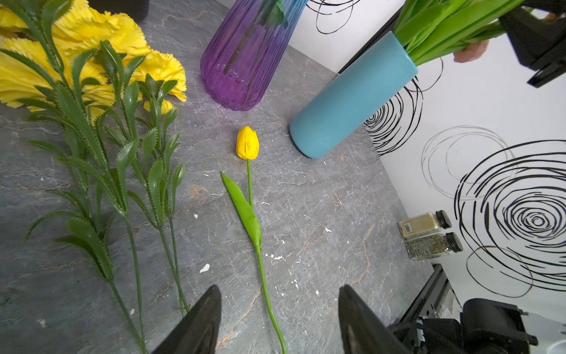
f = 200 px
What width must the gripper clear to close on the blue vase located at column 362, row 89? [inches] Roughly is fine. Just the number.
3
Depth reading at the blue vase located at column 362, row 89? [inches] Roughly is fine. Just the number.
12
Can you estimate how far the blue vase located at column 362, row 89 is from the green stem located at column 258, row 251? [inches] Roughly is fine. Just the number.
11
